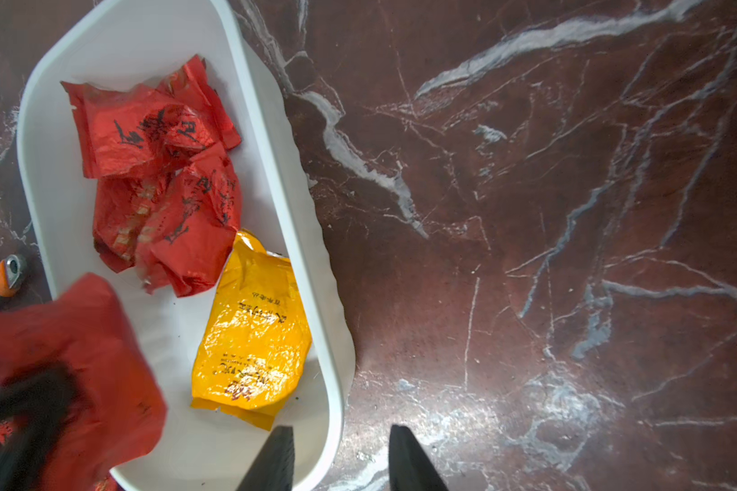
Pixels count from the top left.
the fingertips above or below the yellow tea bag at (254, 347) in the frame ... below
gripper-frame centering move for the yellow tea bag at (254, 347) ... left by 2 inches / down by 1 inch
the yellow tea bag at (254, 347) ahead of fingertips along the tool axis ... 3 inches
